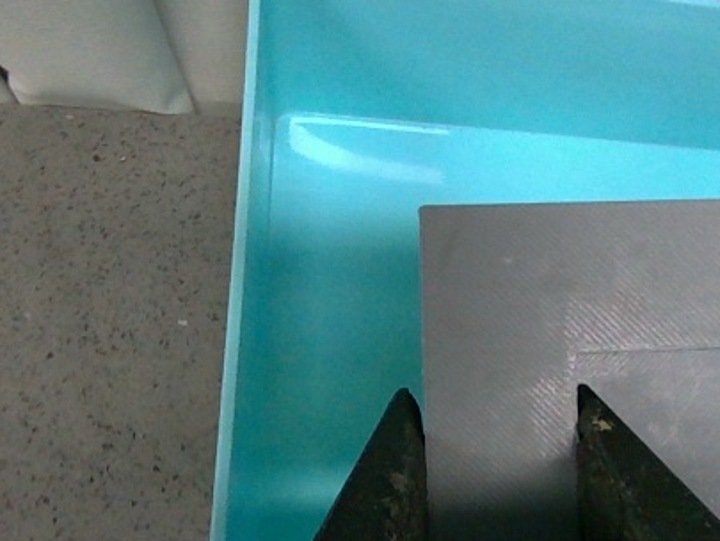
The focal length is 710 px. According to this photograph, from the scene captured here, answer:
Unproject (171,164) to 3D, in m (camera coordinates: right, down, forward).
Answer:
(-0.089, -0.050, 0.347)

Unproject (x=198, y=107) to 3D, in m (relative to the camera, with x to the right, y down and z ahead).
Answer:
(-0.081, -0.082, 0.367)

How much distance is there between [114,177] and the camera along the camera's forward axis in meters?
0.34

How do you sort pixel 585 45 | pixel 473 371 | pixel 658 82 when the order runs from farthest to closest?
pixel 658 82 → pixel 585 45 → pixel 473 371

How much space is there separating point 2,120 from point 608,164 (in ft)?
1.00

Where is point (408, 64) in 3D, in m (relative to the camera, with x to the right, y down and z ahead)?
(0.023, -0.094, 0.328)

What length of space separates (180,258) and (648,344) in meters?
0.27

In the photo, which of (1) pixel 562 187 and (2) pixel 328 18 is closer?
(2) pixel 328 18

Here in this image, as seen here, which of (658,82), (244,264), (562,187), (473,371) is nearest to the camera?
(473,371)

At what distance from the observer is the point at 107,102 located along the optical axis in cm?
34.1

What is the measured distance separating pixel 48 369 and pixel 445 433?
253 mm

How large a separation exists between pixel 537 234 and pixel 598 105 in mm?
294

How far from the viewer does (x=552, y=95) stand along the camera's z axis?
1.145 feet

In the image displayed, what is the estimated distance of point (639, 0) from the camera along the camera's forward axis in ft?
0.96

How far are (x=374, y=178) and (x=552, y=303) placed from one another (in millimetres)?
268

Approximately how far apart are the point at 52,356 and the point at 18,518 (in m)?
0.06

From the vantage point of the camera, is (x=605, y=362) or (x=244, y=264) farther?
(x=244, y=264)

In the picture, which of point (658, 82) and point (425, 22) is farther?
point (658, 82)

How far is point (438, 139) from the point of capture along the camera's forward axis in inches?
14.51

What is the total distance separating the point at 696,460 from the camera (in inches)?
3.87

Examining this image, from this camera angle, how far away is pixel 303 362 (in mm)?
310

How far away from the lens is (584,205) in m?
0.09

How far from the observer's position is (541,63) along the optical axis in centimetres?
32.7
